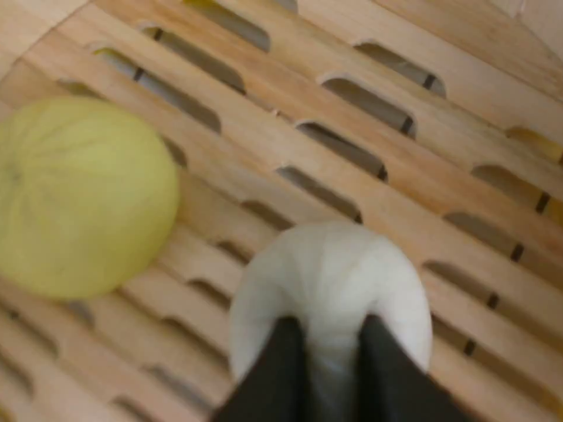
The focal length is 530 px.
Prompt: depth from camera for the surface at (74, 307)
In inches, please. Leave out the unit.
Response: 6.1

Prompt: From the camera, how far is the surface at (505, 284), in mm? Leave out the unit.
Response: 134

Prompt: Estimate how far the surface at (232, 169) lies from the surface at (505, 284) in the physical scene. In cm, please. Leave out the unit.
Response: 8.0

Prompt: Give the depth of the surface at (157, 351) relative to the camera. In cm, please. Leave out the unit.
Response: 14.8

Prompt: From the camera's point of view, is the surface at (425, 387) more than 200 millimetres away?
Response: no

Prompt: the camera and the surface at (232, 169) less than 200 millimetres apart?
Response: yes

